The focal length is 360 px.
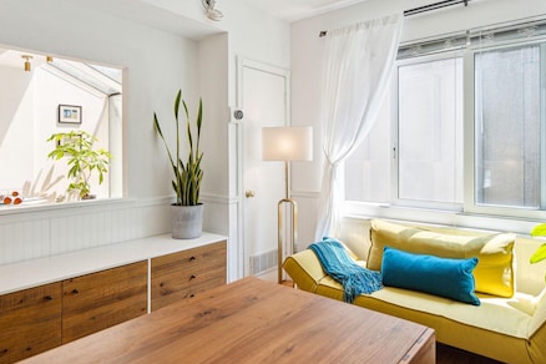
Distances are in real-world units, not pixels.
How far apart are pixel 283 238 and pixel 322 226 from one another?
0.50 m

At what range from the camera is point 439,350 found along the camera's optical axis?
96.2 inches

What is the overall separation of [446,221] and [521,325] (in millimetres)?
999

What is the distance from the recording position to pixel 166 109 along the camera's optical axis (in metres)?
3.06

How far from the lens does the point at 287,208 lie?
12.3 feet

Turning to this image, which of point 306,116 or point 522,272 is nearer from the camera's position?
point 522,272

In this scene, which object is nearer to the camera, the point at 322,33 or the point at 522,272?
the point at 522,272

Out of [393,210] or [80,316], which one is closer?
[80,316]

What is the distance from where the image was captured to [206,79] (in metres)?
3.24

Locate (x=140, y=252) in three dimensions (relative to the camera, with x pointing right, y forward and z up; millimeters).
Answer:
(-917, 2536, -482)

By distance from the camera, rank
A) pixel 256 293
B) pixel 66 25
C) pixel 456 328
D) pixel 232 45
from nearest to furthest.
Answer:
pixel 256 293, pixel 456 328, pixel 66 25, pixel 232 45

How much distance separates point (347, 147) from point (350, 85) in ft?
1.85

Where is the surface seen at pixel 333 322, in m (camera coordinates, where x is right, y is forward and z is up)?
(0.20, 1.22, -0.47)

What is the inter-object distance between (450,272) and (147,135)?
2.44m

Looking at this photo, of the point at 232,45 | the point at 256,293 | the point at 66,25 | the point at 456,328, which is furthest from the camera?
the point at 232,45

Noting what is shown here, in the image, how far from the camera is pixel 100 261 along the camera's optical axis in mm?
2342

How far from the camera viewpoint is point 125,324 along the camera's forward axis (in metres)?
1.20

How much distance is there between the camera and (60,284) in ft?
6.70

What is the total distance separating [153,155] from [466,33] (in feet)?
8.77

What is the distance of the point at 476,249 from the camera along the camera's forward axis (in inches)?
93.6

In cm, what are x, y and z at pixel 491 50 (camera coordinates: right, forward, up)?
(167, 265, 100)

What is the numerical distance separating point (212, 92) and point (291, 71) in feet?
3.16

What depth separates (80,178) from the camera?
150 inches
